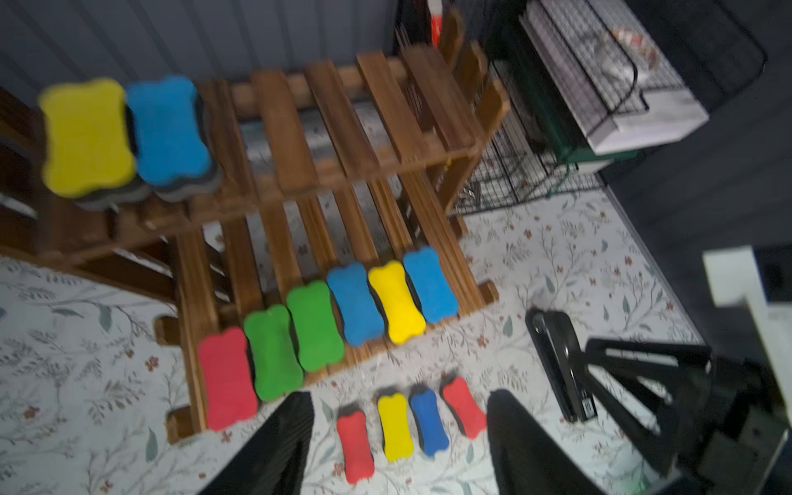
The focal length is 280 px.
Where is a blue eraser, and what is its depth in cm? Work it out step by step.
Position in the image: (422, 262)
Edges: (416, 291), (445, 278)
Size in the image = sqrt((445 - 416)^2 + (291 - 278)^2) = 32 px
Physical size: about 3.3 cm
Depth = focal length * physical size / size in the image = 280 * 3.3 / 32 = 28.9 cm
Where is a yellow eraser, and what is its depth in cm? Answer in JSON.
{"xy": [386, 277], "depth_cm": 26.8}
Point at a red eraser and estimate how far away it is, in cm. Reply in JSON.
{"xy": [232, 399], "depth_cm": 22.0}
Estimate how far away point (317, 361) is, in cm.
23.8
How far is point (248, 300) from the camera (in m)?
0.266
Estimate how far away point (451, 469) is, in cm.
36.8
